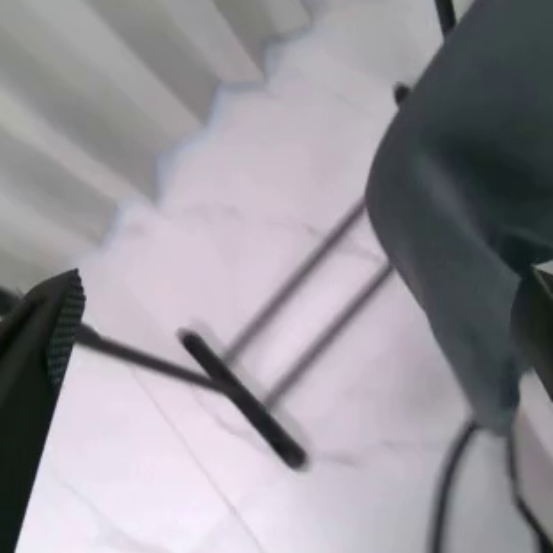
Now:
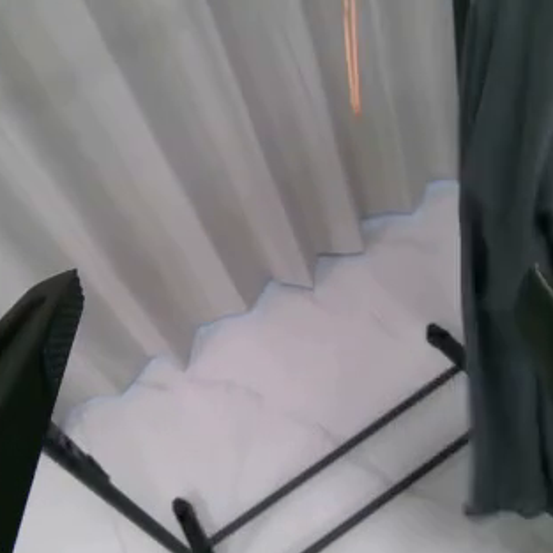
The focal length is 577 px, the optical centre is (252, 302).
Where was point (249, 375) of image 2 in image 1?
[222, 193]
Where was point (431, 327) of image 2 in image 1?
[397, 87]
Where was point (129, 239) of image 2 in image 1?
[49, 79]
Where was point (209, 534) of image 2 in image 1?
[221, 355]
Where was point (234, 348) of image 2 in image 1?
[199, 170]
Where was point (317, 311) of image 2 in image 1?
[275, 106]
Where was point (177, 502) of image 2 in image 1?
[183, 335]
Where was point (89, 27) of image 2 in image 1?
out of view
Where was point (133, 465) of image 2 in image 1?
[133, 311]
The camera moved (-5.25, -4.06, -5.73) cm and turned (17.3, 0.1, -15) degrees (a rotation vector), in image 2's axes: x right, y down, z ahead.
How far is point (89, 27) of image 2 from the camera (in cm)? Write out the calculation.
Same point in image 1: out of view, so can't triangulate
Depth by eye ≈ 104.6 cm
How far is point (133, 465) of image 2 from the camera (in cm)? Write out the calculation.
Same point in image 1: (133, 311)
Lens distortion: small
Corrected for the turn = (133, 311) rotated by (-17.3, -0.1, 15) degrees = (105, 456)
Parallax in x = 105 - 133 = -28 px
Pixels from centre = 105 - 252 = -147 px
Depth = (focal length × move right - pixels from centre × move ahead) / parallax = (577 × (-5.25) - (-147) × (-5.73)) / (-28) = (-3029.25 - 842.31) / (-28) = -3871.56 / (-28) = 138.3 cm
